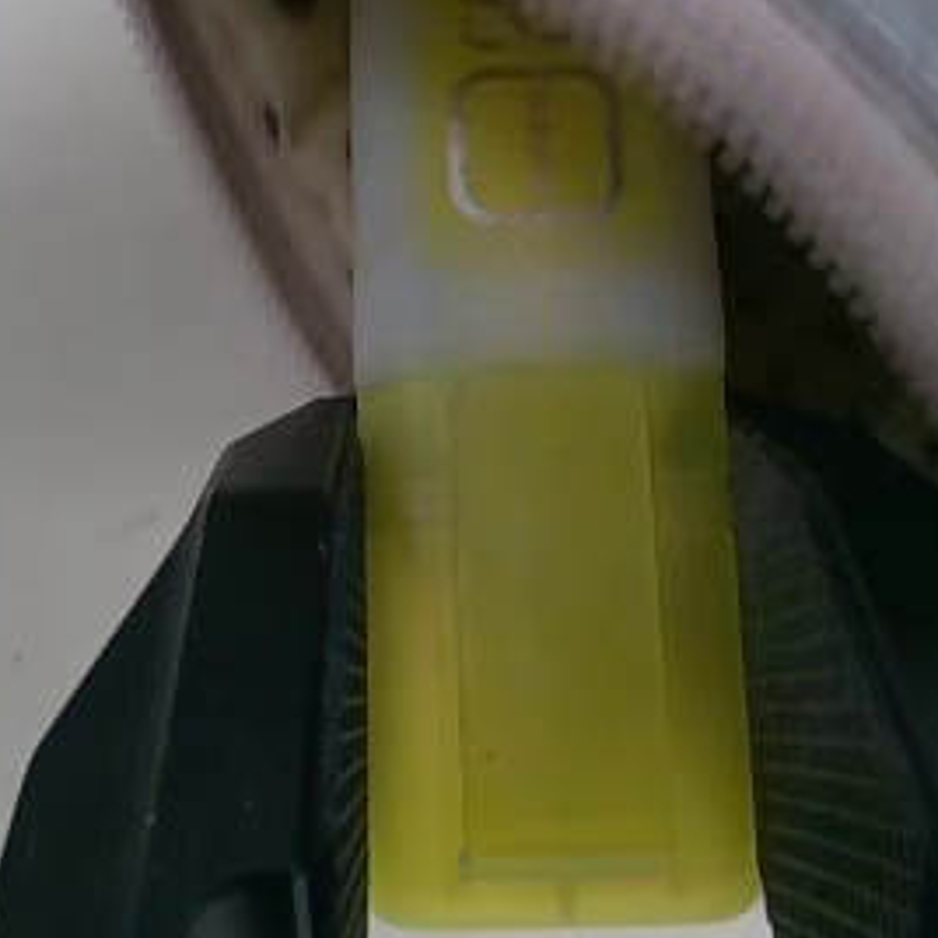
narrower than 1 cm, the highlighter at (547, 645)?
(1) No
(2) Yes
-> (1)
The highlighter at (547, 645) length?
(1) 3.8 cm
(2) 5.6 cm
-> (2)
What is the depth value of the highlighter at (547, 645)?
(1) 8.4 cm
(2) 14.3 cm
(3) 24.3 cm
-> (1)
